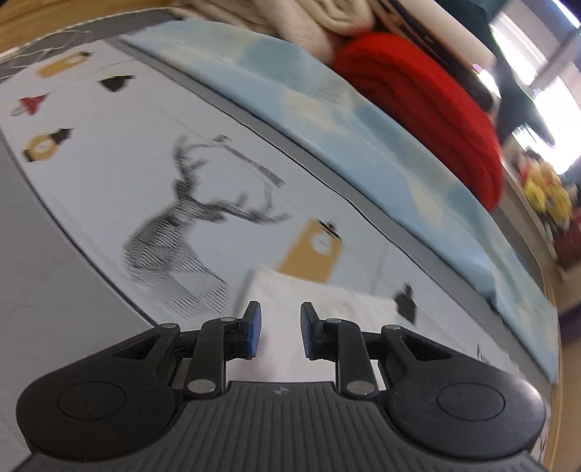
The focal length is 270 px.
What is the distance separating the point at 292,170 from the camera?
0.410 meters

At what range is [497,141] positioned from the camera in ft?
1.692

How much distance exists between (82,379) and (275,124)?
464 millimetres

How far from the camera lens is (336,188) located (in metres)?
0.438

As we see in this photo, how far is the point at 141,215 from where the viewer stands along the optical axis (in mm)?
267

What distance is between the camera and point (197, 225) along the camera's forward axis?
29.3 cm

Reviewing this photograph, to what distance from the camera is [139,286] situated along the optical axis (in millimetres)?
232

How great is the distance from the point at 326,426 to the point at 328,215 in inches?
14.20

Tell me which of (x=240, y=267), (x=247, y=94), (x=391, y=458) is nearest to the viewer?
(x=391, y=458)

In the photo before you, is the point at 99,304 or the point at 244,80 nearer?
the point at 99,304

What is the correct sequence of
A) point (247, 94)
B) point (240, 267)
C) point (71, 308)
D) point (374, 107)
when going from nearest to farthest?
1. point (71, 308)
2. point (240, 267)
3. point (247, 94)
4. point (374, 107)

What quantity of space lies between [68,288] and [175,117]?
29.2 cm

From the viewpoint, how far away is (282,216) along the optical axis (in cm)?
35.4

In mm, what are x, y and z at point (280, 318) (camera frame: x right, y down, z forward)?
(-3, 79, 280)

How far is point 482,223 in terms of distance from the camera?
0.560 metres

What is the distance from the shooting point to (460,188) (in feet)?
1.799

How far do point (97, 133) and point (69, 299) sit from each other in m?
0.234

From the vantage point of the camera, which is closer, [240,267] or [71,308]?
[71,308]

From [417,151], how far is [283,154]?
336 mm

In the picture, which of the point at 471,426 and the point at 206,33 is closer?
the point at 471,426

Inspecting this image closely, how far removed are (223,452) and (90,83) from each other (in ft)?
1.770

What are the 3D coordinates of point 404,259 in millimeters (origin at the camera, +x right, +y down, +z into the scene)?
(205, 27, 426)

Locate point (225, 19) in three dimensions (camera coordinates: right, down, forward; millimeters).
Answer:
(-150, -586, 518)
